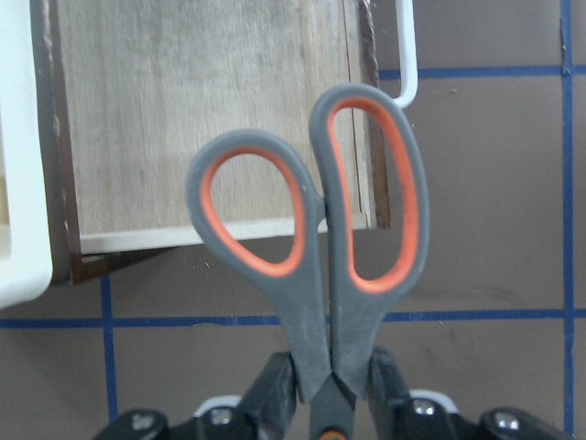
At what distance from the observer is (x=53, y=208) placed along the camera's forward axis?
0.222m

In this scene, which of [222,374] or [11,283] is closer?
[11,283]

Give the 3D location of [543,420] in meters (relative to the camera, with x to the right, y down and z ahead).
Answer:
(0.259, 0.207, 0.439)

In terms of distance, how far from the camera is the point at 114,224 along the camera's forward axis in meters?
0.306

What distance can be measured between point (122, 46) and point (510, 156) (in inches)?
14.38

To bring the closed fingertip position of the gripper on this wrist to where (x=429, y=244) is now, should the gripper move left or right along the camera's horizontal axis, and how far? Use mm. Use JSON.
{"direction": "right", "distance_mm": 125}

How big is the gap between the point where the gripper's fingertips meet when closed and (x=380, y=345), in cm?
29.8

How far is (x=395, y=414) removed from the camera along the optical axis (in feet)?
0.394

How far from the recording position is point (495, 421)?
4.16 inches

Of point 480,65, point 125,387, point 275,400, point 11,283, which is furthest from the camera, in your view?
point 125,387

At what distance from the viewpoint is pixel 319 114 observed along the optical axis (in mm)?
141

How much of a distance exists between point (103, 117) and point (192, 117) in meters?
0.063

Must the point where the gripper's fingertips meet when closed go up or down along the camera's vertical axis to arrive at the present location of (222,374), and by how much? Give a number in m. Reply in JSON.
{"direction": "down", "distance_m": 0.103}

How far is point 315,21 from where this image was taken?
1.011 ft

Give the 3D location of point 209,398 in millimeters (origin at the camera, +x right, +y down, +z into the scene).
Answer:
(-89, 186, 447)

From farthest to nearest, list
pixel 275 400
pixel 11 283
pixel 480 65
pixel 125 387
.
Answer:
pixel 125 387 > pixel 480 65 > pixel 11 283 > pixel 275 400

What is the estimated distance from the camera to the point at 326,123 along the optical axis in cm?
14.2

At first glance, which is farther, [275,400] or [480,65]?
[480,65]

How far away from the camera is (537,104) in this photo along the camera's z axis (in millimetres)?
422

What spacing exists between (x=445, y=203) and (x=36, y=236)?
1.169 ft

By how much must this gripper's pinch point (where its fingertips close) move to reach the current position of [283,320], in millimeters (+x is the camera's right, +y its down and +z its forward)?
(-16, -24, -17)

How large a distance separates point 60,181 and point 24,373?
33.4 centimetres

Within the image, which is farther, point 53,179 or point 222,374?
point 222,374

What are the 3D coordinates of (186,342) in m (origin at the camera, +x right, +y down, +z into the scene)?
(-0.113, 0.127, 0.444)

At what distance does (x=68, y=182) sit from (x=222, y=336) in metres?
0.260

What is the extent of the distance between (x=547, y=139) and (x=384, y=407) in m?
0.399

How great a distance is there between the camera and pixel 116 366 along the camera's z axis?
447mm
